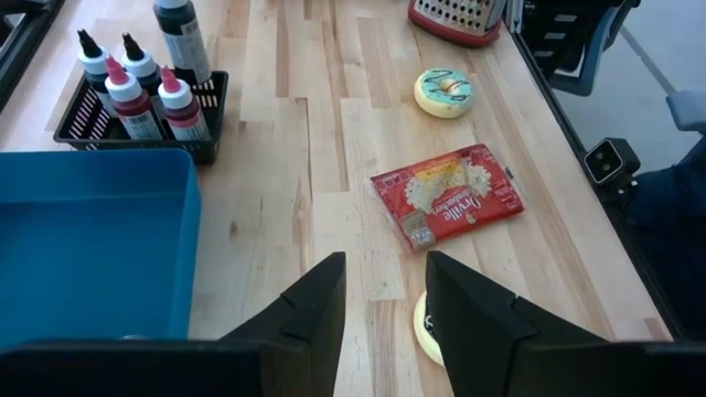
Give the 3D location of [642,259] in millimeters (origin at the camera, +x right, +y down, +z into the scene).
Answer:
(328, 66, 404)

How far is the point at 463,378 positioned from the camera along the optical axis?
0.079 m

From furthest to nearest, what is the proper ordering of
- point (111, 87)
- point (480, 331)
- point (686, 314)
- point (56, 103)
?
point (56, 103) > point (686, 314) > point (111, 87) > point (480, 331)

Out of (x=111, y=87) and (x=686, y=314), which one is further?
(x=686, y=314)

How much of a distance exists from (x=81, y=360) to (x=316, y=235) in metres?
0.348

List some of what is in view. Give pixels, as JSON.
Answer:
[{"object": "donut", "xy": [428, 329]}, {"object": "grater", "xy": [458, 17]}]

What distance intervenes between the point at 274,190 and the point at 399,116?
0.203 m

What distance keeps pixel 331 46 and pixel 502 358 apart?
1.847ft

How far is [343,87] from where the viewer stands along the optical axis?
0.508 m

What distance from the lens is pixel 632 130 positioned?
1844 mm

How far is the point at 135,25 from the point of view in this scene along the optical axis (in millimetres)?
528

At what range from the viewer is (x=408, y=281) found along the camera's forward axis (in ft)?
1.199

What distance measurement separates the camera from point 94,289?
1.075 ft

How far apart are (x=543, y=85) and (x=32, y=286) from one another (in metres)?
0.687

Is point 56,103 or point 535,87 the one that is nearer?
point 56,103

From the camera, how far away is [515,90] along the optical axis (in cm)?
54.5

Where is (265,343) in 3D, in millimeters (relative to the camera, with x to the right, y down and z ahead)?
(-10, 15, 38)

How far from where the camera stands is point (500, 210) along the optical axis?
0.407 meters
